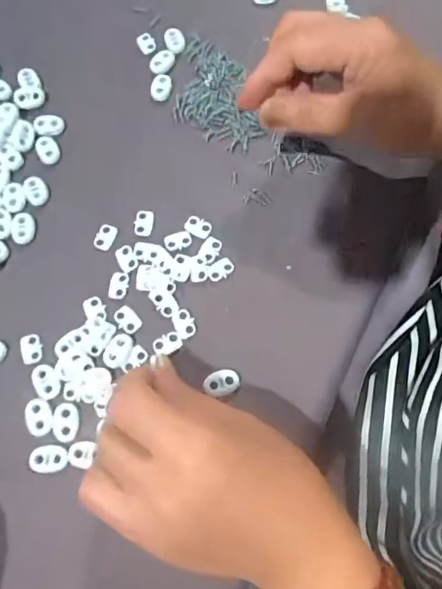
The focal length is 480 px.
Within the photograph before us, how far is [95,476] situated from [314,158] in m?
0.256

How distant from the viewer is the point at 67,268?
0.328 metres

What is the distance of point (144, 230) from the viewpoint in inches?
13.30

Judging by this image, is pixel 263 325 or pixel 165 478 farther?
pixel 263 325

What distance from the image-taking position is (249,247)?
0.337m

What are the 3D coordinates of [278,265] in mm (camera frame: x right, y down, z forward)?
(40, -20, 331)

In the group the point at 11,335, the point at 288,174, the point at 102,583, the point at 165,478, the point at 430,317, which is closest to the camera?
the point at 165,478

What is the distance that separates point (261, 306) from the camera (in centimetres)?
32.3

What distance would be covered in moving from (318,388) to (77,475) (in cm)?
15.4

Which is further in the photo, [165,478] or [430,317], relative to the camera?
[430,317]

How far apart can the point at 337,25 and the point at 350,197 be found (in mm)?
116

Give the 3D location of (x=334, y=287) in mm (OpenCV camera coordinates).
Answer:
(76, -5, 323)

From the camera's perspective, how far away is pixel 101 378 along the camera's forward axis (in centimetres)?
30.4

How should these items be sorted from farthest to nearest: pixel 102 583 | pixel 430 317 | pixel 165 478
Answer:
pixel 430 317
pixel 102 583
pixel 165 478

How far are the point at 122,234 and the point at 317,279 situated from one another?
138mm

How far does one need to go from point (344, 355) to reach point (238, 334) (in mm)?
69

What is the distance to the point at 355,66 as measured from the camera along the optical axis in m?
0.261

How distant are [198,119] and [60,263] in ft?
0.485

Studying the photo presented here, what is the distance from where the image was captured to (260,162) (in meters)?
0.356

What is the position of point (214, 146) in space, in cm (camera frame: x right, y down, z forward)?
(-0.5, -11.0, 36.0)

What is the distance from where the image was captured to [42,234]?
335 mm

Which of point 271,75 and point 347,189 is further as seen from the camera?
point 347,189

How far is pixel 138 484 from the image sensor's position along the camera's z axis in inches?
8.90
